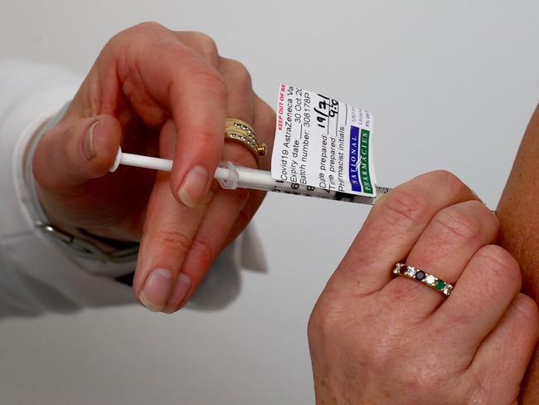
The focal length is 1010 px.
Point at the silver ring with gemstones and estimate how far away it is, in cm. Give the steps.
Pixel: (423, 278)
Edge pixels: (395, 265), (452, 290)
Apparent size = √((452 - 395)² + (290 - 265)²) = 62 px
Physical size ≈ 1.9 cm
Depth = focal length × physical size / apparent size = 1010 × 1.9 / 62 = 31.0 cm
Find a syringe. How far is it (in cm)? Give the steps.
Pixel: (250, 178)
Edge pixels: (118, 158), (384, 193)
Apparent size = √((384 - 118)² + (193 - 158)²) = 268 px
Physical size ≈ 9.0 cm
Depth = focal length × physical size / apparent size = 1010 × 9.0 / 268 = 33.9 cm
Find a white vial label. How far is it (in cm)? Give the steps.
Pixel: (322, 143)
Edge pixels: (278, 104), (376, 189)
Apparent size = √((376 - 278)² + (189 - 104)²) = 130 px
Physical size ≈ 4.3 cm
Depth = focal length × physical size / apparent size = 1010 × 4.3 / 130 = 33.4 cm
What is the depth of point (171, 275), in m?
0.345
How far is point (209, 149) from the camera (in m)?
0.333
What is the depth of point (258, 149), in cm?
37.1
